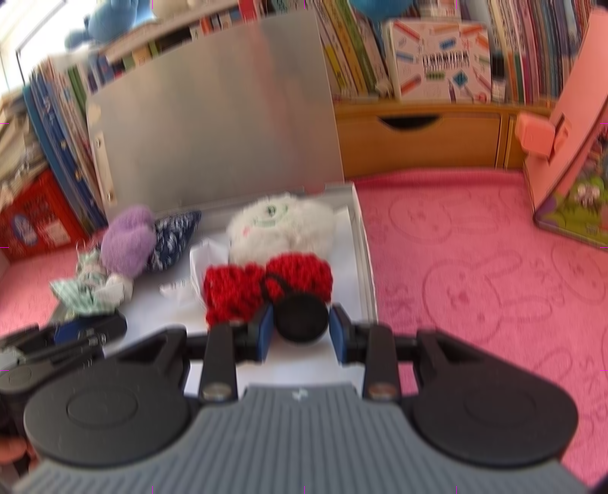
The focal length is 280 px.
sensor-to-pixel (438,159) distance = 0.289 meters
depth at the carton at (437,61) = 0.229 meters
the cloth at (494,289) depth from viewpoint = 0.178 meters
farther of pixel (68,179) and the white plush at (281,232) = Pixel (68,179)
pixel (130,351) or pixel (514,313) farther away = Pixel (514,313)
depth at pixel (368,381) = 0.061 meters
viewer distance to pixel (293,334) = 0.141 meters
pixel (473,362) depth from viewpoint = 0.065 meters
